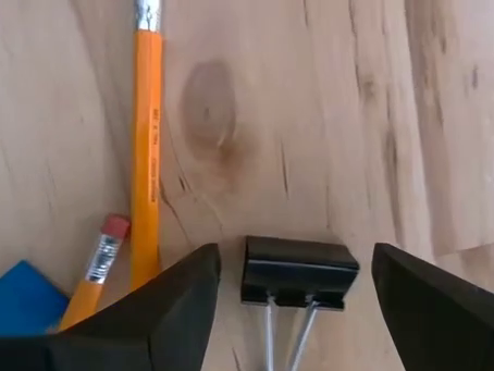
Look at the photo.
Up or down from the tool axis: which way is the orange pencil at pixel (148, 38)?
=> Move the gripper up.
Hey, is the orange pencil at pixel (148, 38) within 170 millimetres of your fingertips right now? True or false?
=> true
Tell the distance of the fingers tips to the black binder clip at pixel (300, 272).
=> About 0.009 metres straight-line.
